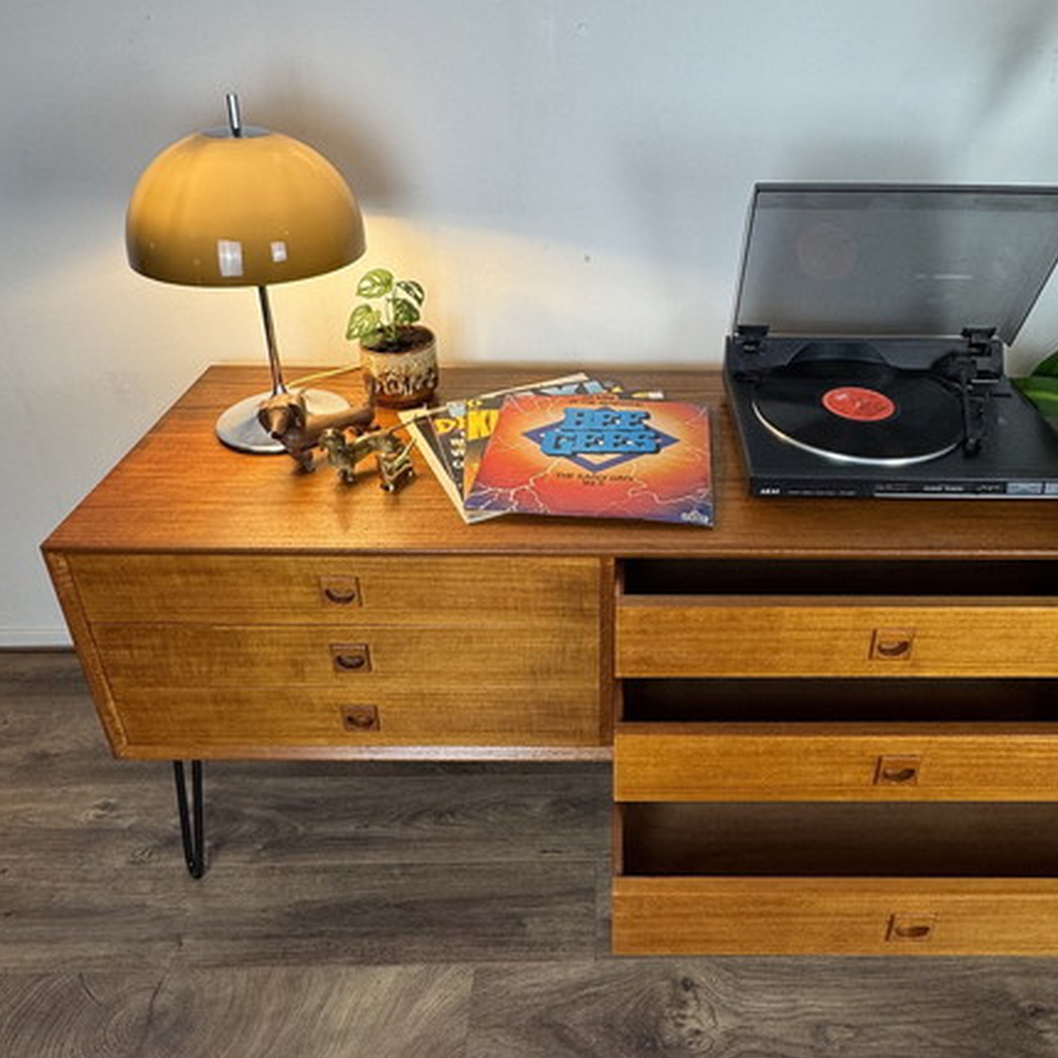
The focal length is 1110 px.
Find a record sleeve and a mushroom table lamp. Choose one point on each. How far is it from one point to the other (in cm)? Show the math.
Record sleeve: pixel (598, 459), depth ≈ 143.2 cm
Mushroom table lamp: pixel (245, 233), depth ≈ 130.4 cm
Gap across the image ≈ 49.6 cm
Depth gap = 143.2 − 130.4 = 12.8 cm
Straight-line distance = √(gap across the image² + depth gap²) = √(49.6² + 12.8²) = 51.2 cm
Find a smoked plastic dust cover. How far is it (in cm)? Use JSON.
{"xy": [898, 257], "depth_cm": 153.1}
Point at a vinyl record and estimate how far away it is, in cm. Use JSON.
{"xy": [859, 413], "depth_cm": 148.0}
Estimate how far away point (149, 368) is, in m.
1.76
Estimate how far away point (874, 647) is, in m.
1.33
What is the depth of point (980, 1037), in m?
1.41
